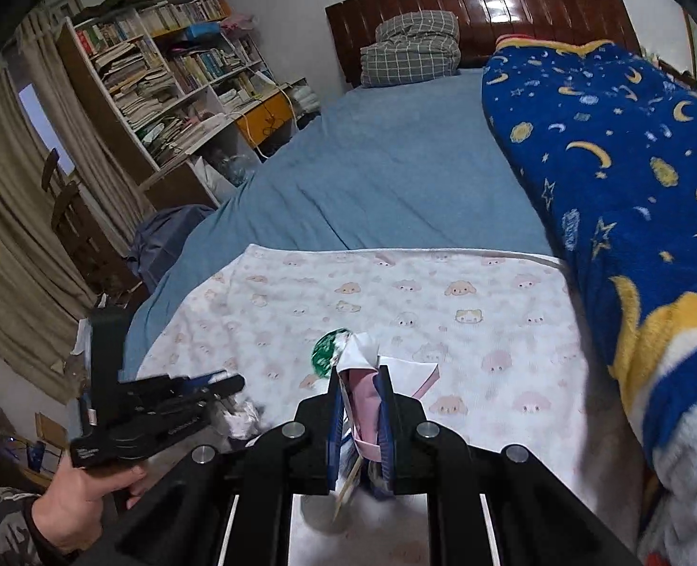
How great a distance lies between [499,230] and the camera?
381 mm

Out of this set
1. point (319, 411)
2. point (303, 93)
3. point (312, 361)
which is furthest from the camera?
point (303, 93)

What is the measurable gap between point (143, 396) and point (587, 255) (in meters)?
0.45

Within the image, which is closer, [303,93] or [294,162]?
[294,162]

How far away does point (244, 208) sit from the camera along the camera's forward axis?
28.18 inches

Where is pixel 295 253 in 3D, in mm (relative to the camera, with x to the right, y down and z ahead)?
(-86, -49, 471)

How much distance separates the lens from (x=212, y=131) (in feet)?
3.59

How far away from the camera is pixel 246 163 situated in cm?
135.5

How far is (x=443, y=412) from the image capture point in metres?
0.25

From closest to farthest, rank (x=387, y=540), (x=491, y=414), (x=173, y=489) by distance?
(x=173, y=489), (x=387, y=540), (x=491, y=414)

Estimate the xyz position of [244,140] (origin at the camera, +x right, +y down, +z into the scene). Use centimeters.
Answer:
(-52.2, -71.7, 128.1)

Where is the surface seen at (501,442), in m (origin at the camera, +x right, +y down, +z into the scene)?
(0.133, 0.138, 0.203)

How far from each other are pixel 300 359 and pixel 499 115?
0.66 meters

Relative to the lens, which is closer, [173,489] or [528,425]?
[173,489]

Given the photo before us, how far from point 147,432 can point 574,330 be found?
1.273ft

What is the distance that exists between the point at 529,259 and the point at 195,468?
38.3cm

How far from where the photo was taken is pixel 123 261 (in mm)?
816

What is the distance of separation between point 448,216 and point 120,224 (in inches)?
60.06

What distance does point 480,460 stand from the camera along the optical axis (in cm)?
6.4

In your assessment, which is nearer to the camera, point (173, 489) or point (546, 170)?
point (173, 489)

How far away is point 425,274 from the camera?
36.6cm

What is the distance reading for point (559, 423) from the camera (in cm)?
18.6

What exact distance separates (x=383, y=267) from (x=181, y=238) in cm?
96.8
